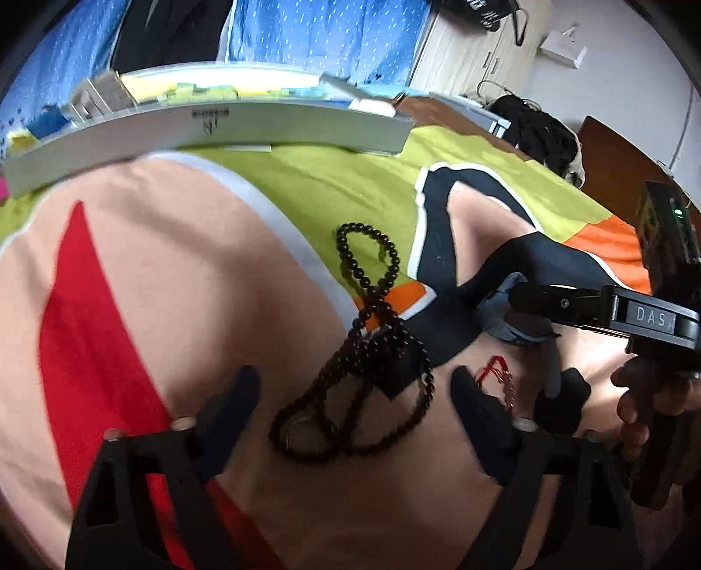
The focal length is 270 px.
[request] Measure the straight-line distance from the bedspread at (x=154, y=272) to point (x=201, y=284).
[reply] Best guess: 28 millimeters.
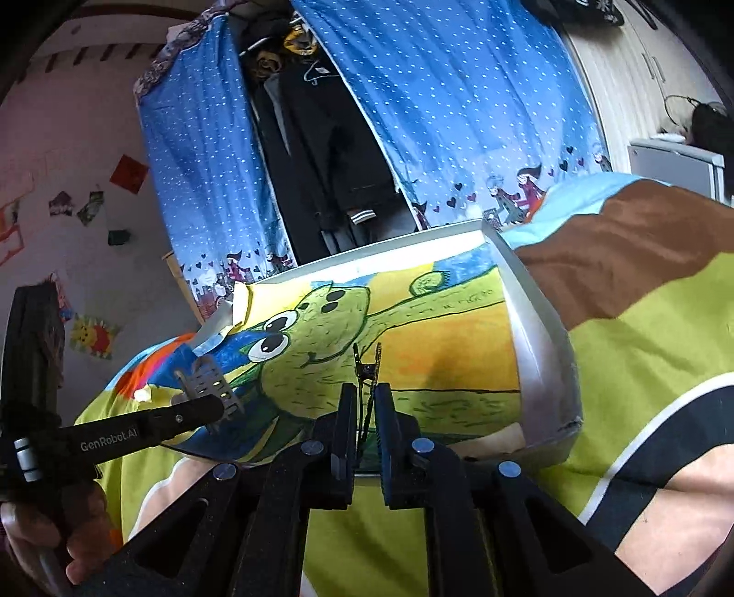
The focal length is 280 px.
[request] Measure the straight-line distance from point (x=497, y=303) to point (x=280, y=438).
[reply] Best guess: 192 millimeters.
